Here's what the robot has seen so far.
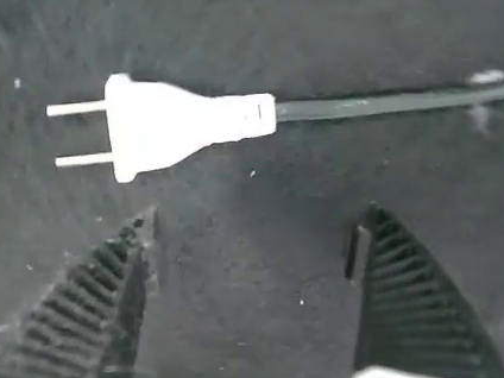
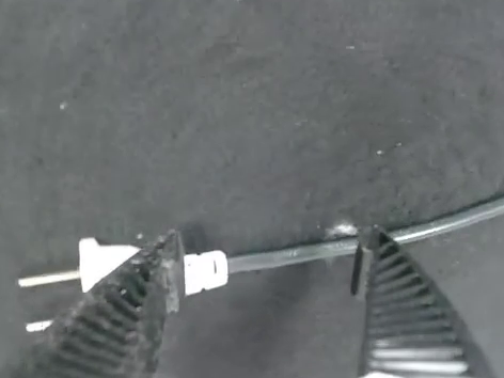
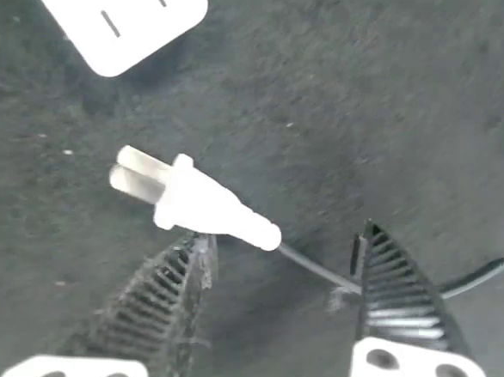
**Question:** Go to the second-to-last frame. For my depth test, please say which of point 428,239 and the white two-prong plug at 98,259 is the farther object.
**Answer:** Point 428,239 is the farther one.

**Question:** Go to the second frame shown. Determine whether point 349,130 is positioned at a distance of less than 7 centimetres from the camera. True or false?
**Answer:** false

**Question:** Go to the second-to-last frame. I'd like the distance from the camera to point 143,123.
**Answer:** The camera is 11.8 centimetres from point 143,123.

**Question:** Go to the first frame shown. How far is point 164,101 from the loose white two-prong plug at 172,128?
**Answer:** Approximately 0.7 centimetres.

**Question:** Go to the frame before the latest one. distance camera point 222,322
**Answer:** Point 222,322 sits about 14.9 centimetres away.

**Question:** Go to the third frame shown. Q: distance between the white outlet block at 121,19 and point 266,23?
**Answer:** Close to 4.3 centimetres.

